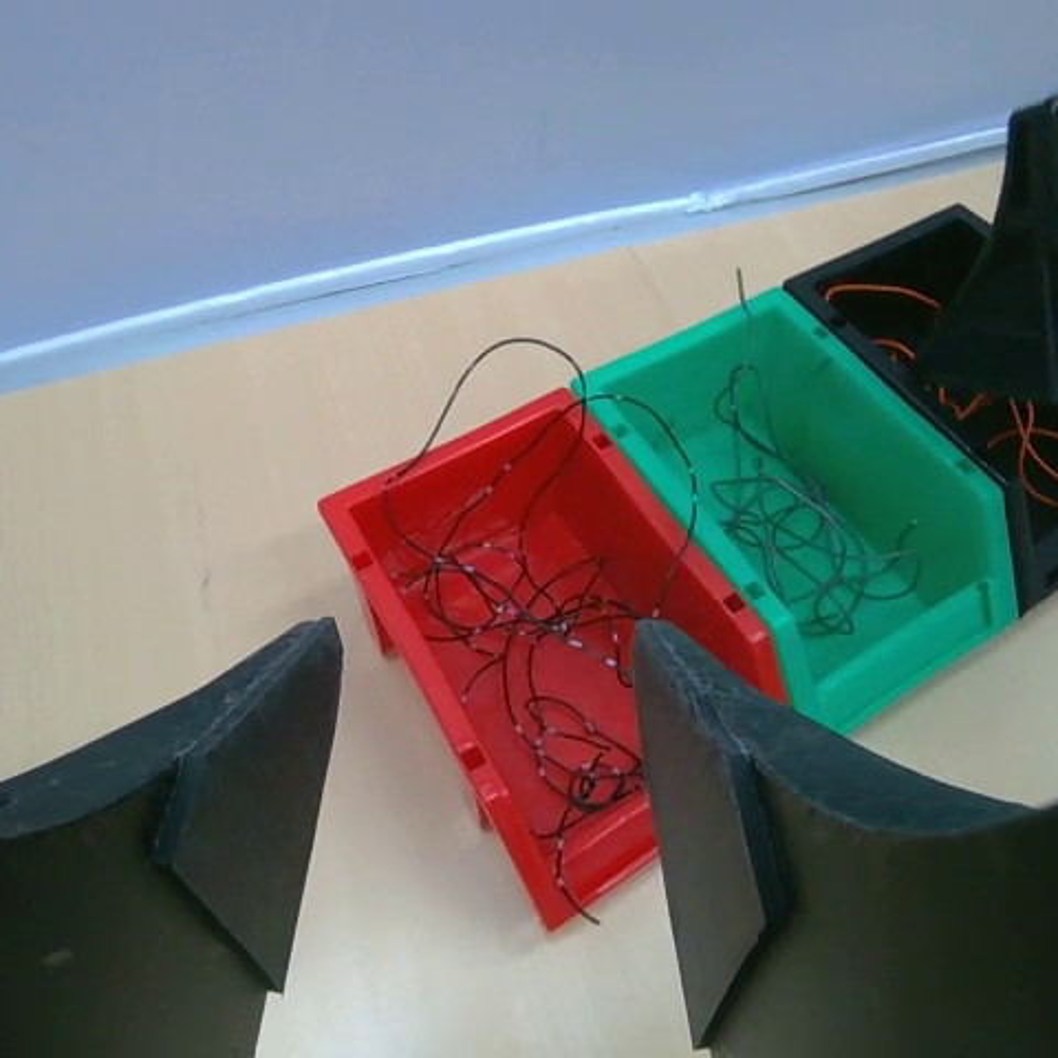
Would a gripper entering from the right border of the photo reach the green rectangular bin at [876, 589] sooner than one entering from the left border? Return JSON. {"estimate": "yes"}
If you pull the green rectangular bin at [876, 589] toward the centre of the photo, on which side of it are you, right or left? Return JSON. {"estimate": "left"}
